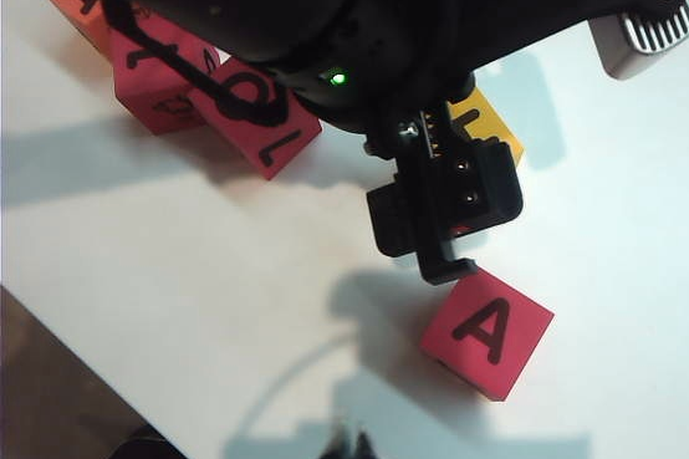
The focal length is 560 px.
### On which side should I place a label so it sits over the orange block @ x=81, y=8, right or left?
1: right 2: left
2: left

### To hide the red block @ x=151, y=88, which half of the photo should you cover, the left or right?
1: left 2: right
1: left

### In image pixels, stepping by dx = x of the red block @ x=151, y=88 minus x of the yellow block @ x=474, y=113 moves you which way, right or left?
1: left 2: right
1: left

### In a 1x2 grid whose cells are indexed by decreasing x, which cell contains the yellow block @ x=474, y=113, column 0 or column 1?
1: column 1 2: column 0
2: column 0

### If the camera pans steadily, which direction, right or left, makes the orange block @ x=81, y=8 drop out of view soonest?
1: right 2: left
1: right

